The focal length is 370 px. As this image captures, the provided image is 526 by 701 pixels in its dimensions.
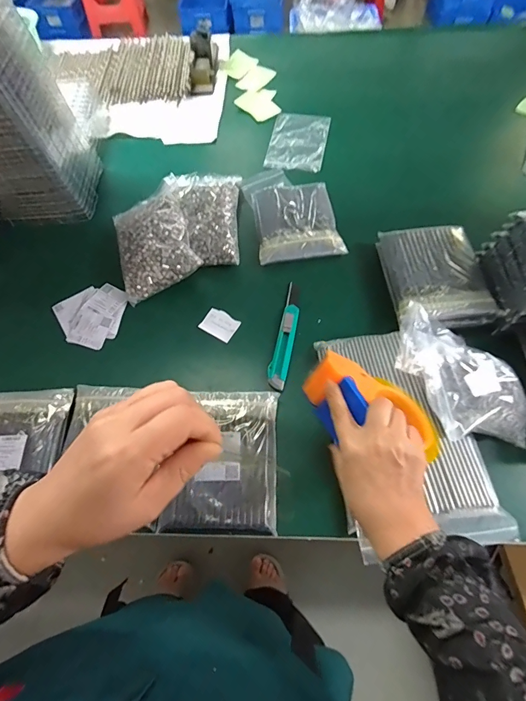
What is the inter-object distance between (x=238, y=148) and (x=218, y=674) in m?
0.912

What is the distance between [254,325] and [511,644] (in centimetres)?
56.4

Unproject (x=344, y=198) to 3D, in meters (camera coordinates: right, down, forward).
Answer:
(0.163, -0.306, 0.752)

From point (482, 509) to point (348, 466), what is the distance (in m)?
0.236

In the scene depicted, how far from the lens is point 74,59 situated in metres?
1.023

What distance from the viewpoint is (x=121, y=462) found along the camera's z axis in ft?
0.611

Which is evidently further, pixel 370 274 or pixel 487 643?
pixel 370 274

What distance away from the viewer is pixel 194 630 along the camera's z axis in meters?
0.323

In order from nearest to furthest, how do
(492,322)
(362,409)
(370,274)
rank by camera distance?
(362,409)
(492,322)
(370,274)

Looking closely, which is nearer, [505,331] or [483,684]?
[483,684]

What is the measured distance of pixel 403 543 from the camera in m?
0.292

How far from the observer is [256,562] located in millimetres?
1036

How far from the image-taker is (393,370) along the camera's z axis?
535mm

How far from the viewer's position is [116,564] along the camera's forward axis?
110.9cm

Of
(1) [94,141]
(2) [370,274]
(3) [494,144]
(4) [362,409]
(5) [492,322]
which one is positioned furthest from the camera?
(3) [494,144]

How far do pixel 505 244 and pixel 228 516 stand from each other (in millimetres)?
563

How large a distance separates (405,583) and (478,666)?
0.057m

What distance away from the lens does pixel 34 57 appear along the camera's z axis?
60.1 centimetres

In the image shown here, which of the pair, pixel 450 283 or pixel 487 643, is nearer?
pixel 487 643

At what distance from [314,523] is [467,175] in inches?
39.13

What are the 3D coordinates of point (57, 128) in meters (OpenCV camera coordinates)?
(-0.369, -0.399, 0.671)

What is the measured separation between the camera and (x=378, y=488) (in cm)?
31.7

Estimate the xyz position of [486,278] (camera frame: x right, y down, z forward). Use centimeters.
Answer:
(36.4, -11.7, 60.8)
